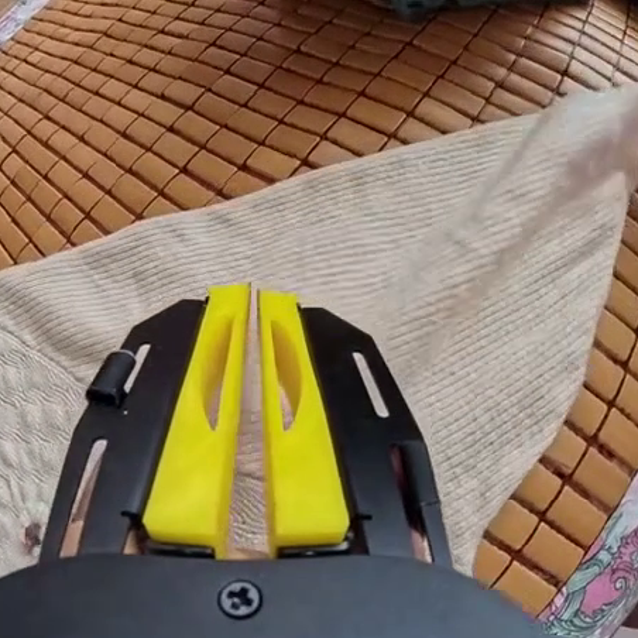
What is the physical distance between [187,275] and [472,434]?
19.8cm

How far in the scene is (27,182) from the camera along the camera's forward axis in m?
0.31

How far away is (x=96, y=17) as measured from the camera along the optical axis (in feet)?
1.26

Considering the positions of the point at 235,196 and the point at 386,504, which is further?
the point at 235,196

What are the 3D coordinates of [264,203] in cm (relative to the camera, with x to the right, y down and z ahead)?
(-3.6, -7.7, 25.9)

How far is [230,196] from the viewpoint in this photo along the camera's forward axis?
0.28m

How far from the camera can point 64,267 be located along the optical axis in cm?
27.0

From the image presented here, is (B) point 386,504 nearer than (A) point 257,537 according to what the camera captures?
Yes

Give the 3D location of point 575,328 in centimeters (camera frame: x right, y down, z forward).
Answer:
(16.4, 0.8, 22.8)

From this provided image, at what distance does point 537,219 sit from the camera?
24.9 cm

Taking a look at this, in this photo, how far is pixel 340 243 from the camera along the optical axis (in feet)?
0.79

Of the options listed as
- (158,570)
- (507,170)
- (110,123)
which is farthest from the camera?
(110,123)

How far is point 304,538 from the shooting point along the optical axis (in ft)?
0.21

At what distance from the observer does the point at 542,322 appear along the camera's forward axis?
230 mm

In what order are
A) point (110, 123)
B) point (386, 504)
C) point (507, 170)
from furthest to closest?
point (110, 123)
point (507, 170)
point (386, 504)

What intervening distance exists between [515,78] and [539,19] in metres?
0.11

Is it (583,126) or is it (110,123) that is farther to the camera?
(110,123)

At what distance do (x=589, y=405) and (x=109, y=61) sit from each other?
1.798ft

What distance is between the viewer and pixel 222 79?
314mm

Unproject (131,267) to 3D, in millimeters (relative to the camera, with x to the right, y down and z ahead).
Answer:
(-133, -36, 261)

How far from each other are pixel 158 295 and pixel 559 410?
0.27 m

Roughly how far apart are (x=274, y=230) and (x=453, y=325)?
4.90 inches

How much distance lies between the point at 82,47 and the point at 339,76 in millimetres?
349
